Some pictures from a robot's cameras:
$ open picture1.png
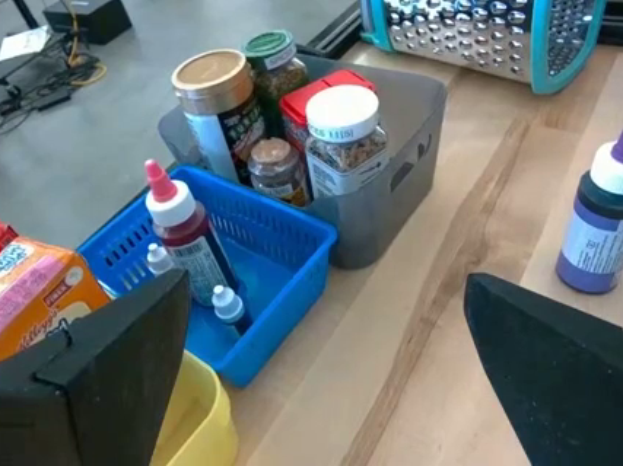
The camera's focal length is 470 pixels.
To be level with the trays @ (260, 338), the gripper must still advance 13.3 cm.
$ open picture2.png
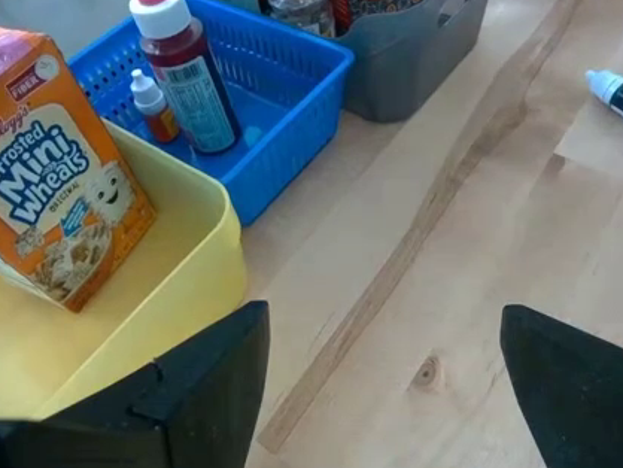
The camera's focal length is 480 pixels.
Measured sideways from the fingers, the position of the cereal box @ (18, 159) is 14.2 cm left.
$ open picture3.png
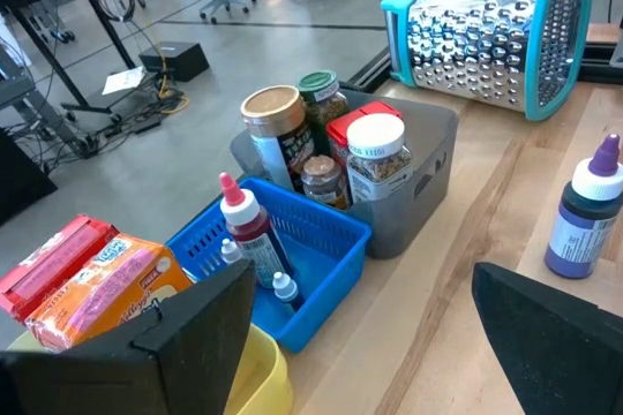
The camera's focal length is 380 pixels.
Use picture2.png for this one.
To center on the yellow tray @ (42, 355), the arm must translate left.
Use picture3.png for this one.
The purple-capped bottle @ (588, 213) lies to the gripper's right.
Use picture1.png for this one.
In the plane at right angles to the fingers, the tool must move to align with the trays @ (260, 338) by 2.5 cm left and 10.8 cm down.
